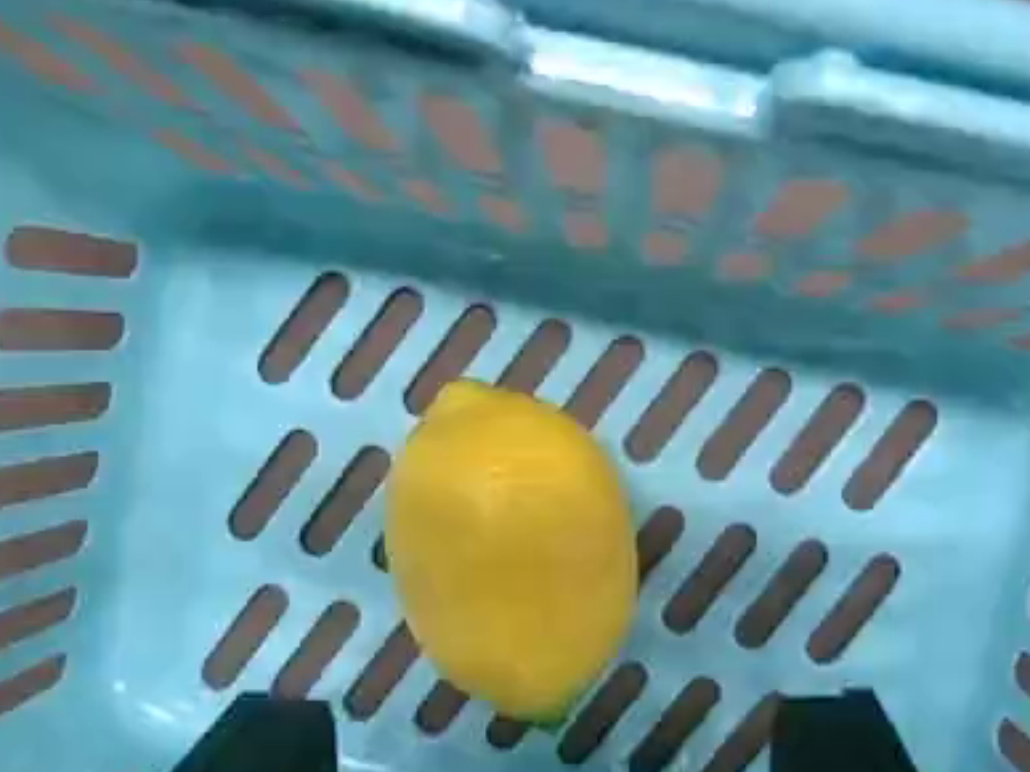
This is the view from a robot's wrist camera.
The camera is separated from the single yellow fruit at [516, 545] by 25 cm.
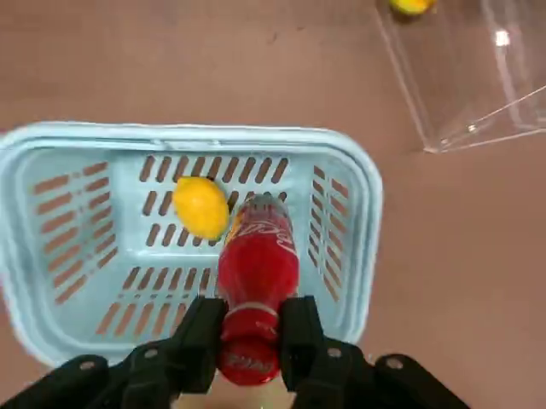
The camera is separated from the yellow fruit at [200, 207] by 40 cm.
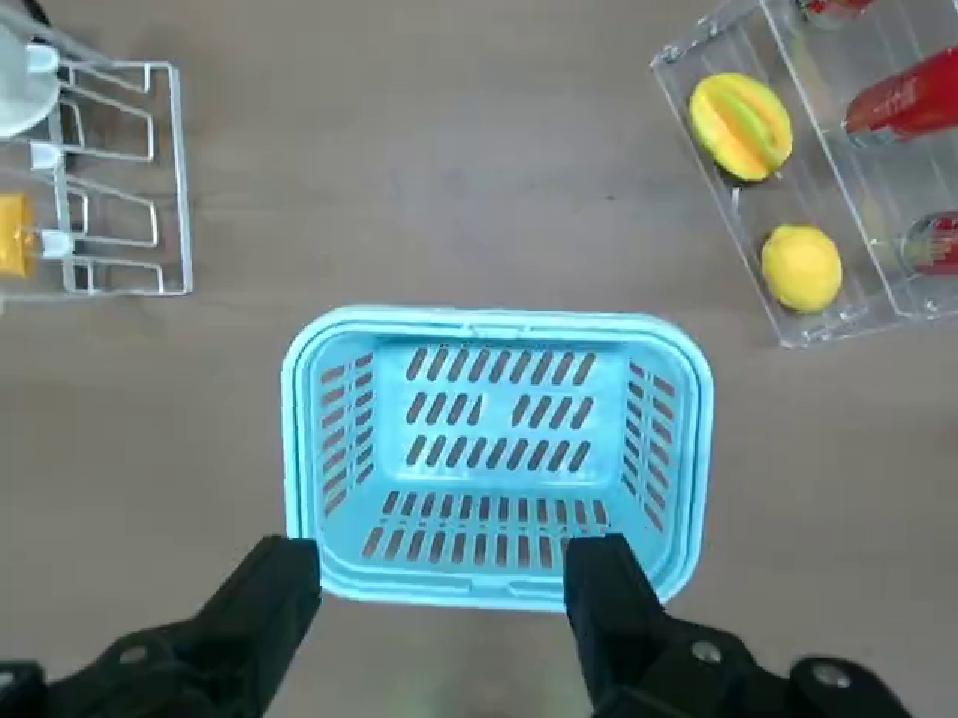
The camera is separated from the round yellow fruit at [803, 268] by 52 cm.
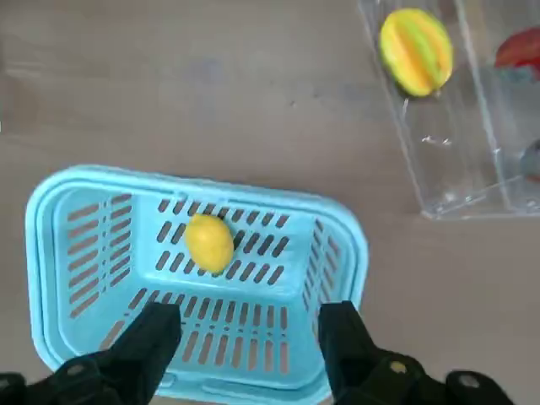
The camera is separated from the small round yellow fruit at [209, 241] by 46 cm.
